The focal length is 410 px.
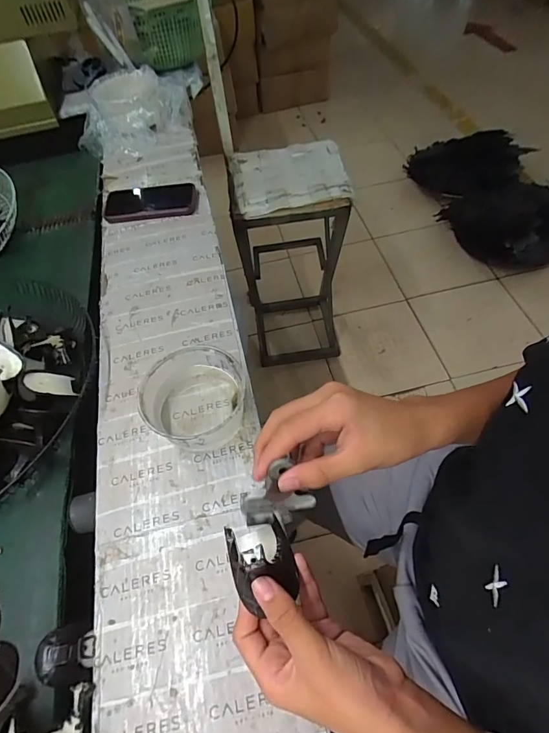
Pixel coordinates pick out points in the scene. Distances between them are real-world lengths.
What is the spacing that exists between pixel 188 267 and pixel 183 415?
0.265 meters

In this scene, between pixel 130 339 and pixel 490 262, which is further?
pixel 490 262

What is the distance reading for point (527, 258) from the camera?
1.637 meters

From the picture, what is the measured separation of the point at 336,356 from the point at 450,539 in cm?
113.2

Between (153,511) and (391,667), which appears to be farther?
(153,511)

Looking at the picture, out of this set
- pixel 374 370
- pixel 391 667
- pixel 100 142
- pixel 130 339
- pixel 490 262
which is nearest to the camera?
pixel 391 667

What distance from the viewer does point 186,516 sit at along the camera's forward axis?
43.3cm

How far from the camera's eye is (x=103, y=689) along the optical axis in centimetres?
35.9

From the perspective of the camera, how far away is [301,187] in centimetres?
101.5

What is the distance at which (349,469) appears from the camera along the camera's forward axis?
308 mm

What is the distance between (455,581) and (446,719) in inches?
3.99

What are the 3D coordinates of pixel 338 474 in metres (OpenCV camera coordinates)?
(0.048, 0.081, 0.306)

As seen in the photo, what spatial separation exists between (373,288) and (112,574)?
4.919 ft

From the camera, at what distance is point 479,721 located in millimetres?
335

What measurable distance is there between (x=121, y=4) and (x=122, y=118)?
258 millimetres

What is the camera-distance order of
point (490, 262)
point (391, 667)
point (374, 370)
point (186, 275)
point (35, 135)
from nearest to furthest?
point (391, 667) < point (186, 275) < point (35, 135) < point (374, 370) < point (490, 262)

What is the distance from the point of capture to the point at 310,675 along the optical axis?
0.275 meters

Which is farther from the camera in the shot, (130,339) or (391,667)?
(130,339)

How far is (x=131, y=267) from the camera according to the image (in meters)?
0.648

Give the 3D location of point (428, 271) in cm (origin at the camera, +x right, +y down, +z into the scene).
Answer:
(64.9, -39.9, 171.1)

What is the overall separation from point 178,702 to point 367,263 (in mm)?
1758

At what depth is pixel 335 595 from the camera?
1.052 meters

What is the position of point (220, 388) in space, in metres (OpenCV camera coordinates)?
(-0.067, 0.027, 0.499)
